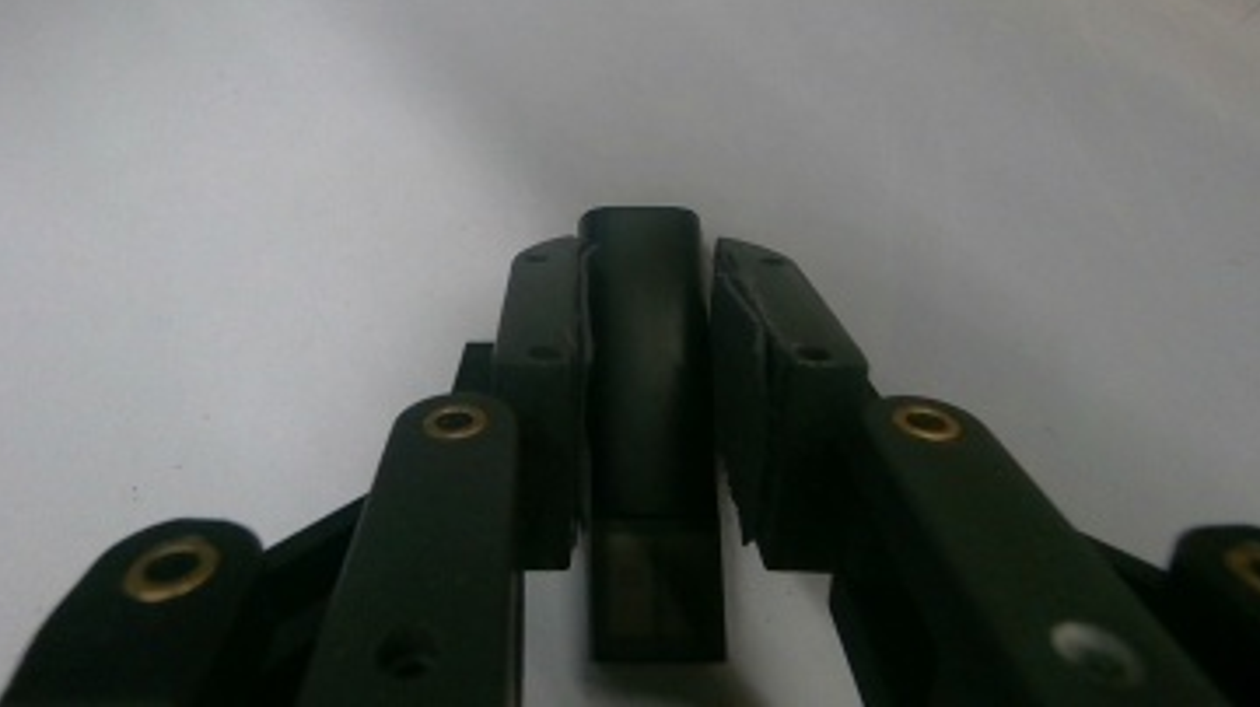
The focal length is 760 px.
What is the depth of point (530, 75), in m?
0.139
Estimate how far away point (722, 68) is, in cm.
13.9
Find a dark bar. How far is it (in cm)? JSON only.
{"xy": [656, 540], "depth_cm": 8.0}
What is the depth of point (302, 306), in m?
0.116
